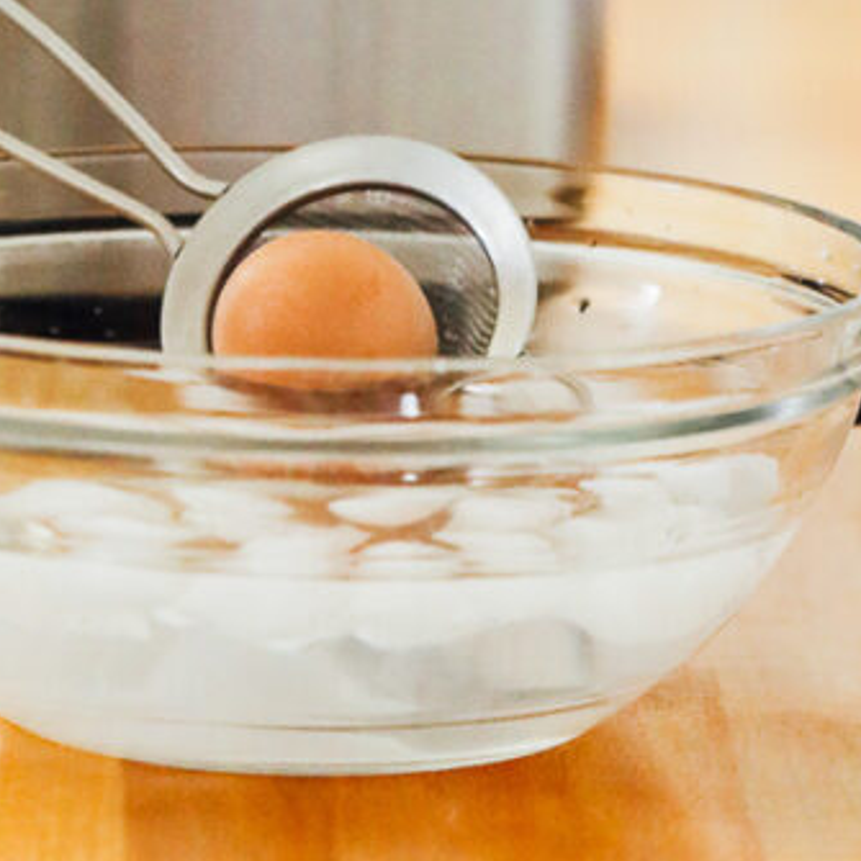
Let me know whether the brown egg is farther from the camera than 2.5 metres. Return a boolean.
False

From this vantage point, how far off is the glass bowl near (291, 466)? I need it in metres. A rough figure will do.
1.1 metres from the camera.

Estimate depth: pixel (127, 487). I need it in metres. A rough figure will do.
Looks like 1.1 metres.

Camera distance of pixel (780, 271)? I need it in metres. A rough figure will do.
That's 1.3 metres.

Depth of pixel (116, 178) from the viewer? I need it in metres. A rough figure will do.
That's 1.3 metres.

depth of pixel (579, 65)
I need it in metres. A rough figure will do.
The depth is 1.4 metres.

